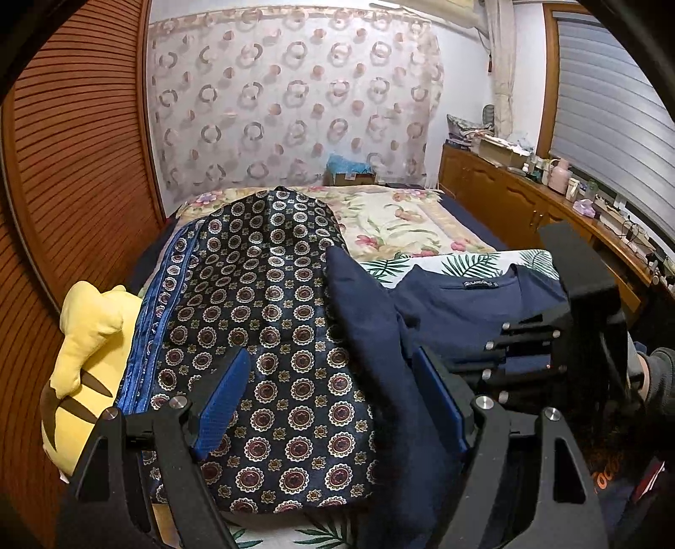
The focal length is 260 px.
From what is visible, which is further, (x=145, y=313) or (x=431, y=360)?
(x=145, y=313)

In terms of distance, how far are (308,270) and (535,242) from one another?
1513 millimetres

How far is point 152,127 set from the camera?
1278 mm

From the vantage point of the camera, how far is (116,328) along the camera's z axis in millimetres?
294

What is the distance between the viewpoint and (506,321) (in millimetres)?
253

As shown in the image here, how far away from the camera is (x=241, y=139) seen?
152.5 centimetres

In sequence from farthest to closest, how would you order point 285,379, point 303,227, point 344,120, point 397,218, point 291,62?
1. point 344,120
2. point 291,62
3. point 397,218
4. point 303,227
5. point 285,379

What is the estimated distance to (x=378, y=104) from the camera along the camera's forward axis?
1.517 metres

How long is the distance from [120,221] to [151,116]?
1310 mm

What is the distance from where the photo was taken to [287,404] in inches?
5.35

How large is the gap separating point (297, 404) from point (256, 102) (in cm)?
185.3

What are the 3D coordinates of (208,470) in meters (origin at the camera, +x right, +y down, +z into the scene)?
(-0.064, 0.096, 0.099)

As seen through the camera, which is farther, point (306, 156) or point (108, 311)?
point (306, 156)

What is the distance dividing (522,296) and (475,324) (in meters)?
0.119

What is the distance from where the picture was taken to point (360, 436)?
122 millimetres

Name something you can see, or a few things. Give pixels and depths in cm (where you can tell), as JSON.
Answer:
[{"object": "box", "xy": [350, 173], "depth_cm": 165.8}, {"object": "yellow plush toy", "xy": [93, 338]}, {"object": "wooden sideboard", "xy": [527, 202], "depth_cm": 113.3}, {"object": "slatted wooden door", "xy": [76, 148]}]

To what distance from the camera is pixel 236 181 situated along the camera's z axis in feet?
5.603

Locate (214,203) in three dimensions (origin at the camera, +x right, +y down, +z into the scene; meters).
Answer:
(-0.512, -0.359, 1.024)
